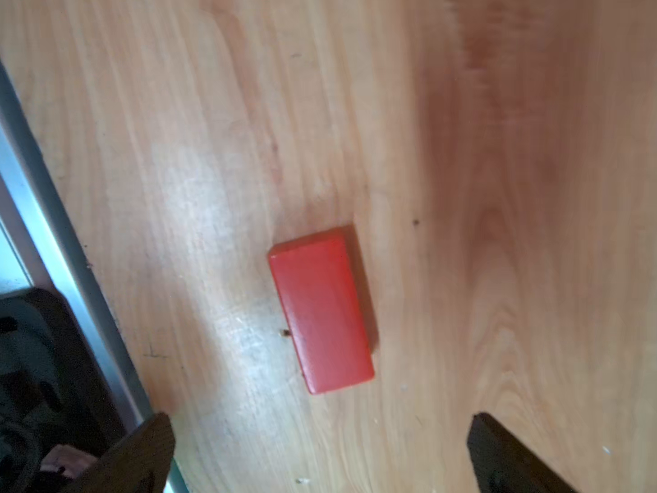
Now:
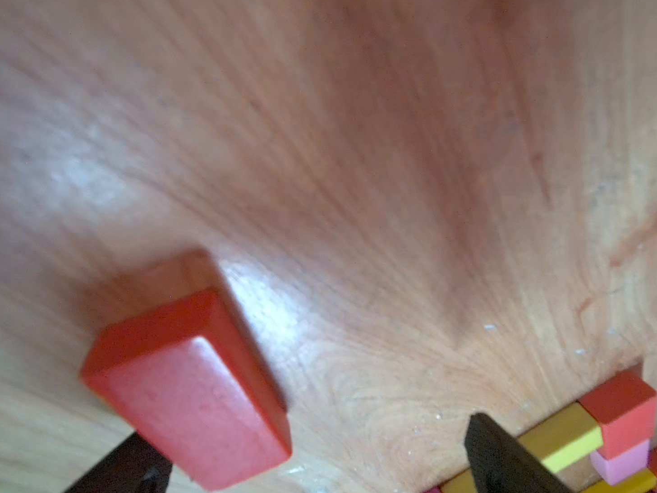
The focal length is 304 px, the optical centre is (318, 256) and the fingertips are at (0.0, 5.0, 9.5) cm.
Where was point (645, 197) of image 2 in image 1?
out of view
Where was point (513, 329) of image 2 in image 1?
[620, 464]
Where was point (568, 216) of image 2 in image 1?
out of view
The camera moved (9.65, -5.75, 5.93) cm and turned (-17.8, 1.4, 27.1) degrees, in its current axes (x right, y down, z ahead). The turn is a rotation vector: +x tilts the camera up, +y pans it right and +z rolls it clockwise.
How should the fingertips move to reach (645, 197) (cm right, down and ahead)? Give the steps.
Match in image 1: out of view, so can't triangulate
Depth by eye ≈ 9.7 cm
Right of the camera = (x - centre x) * depth / focal length = (645 - 318) * 9.7 / 304 = 10.4 cm
Down from the camera = (y - centre y) * depth / focal length = (197 - 256) * 9.7 / 304 = -1.9 cm
From the fingertips = (right, down, depth) - fingertips = (10.4, -1.9, 9.7) - (0.0, 5.0, 9.5) = (10.4, -6.9, 0.2) cm
Would the fingertips close on that exact spot? no
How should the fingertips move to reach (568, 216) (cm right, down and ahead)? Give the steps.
Match in image 1: out of view, so can't triangulate
Depth by eye ≈ 9.2 cm
Right of the camera = (x - centre x) * depth / focal length = (568 - 318) * 9.2 / 304 = 7.6 cm
Down from the camera = (y - centre y) * depth / focal length = (216 - 256) * 9.2 / 304 = -1.2 cm
From the fingertips = (right, down, depth) - fingertips = (7.6, -1.2, 9.2) - (0.0, 5.0, 9.5) = (7.6, -6.2, -0.3) cm
Would the fingertips close on that exact spot? no
